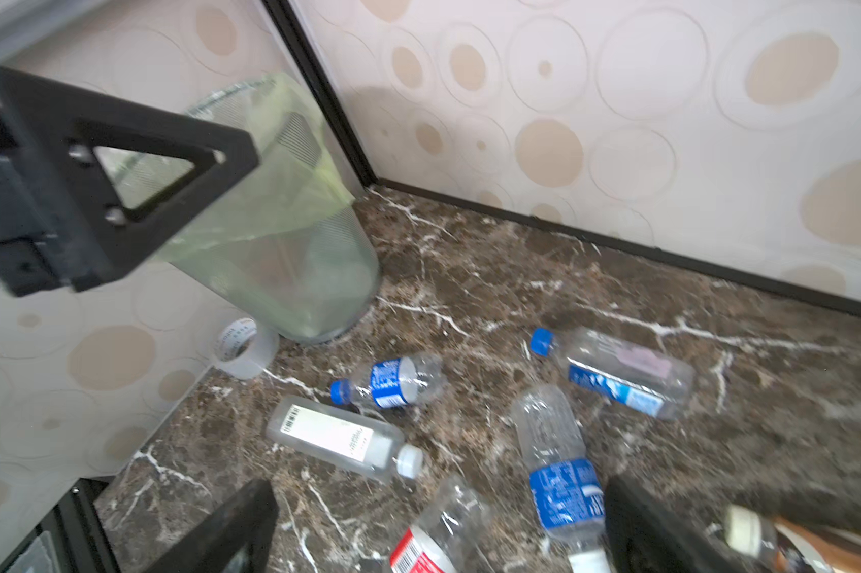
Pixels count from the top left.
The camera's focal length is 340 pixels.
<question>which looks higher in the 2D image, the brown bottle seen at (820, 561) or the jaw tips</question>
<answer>The jaw tips</answer>
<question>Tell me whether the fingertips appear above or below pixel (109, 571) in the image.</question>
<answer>Above</answer>
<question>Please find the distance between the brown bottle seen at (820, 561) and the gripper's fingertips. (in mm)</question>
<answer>Approximately 357 millimeters</answer>
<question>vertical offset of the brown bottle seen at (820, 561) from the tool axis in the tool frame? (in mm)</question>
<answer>192 millimeters down</answer>
